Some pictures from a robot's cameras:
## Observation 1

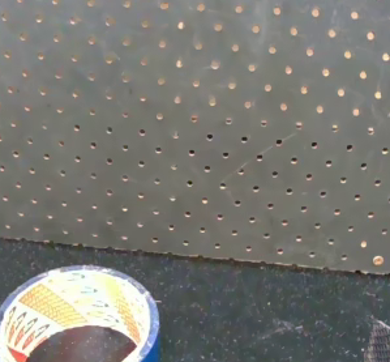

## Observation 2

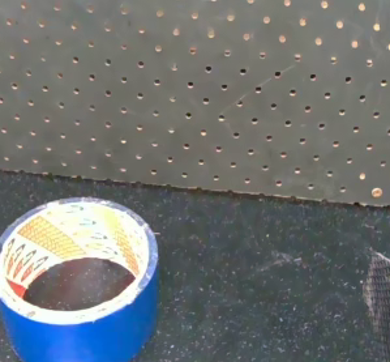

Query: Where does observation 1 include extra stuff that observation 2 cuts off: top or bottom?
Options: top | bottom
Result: top
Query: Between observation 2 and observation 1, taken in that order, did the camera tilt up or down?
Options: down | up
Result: up
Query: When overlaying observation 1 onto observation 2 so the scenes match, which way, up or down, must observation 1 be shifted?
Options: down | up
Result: up
